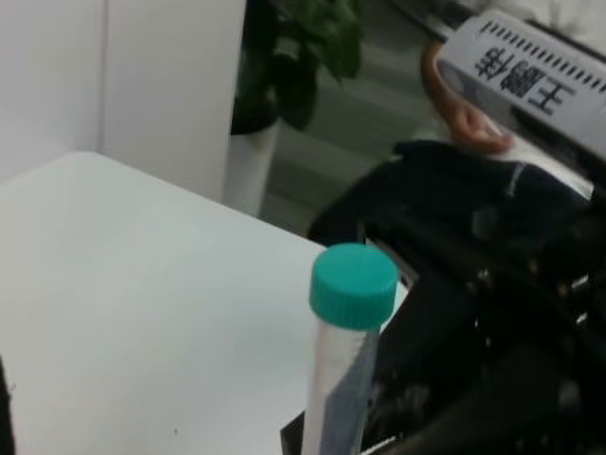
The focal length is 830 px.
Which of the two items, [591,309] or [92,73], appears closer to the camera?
[591,309]

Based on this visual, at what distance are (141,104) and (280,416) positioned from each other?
52.0 cm

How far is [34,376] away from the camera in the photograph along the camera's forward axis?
582 mm

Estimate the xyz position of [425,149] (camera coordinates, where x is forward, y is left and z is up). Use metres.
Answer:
(1.269, -0.188, 0.120)

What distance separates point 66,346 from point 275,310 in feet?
0.57

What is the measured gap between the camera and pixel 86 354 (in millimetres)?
612

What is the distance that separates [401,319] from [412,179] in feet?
3.19

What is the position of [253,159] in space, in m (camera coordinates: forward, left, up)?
(1.689, 0.102, 0.140)

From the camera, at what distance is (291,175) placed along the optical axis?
7.661 ft

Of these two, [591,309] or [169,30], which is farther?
[169,30]

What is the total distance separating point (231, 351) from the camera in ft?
2.11

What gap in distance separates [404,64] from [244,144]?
6.028 ft

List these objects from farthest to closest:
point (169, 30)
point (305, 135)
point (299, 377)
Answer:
point (305, 135), point (169, 30), point (299, 377)

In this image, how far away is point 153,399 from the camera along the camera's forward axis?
58.4cm

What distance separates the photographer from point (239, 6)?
1149 mm

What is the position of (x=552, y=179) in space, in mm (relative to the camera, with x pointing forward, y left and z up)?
(1145, -343, 66)

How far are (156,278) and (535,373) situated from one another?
514 mm

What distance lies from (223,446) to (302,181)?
1777 mm

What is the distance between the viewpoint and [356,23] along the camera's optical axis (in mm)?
1446

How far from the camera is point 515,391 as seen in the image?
0.23 meters

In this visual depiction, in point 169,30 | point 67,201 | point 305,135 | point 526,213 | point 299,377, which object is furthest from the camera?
point 305,135

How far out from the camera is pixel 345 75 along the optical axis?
1.47 m

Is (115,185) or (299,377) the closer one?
(299,377)
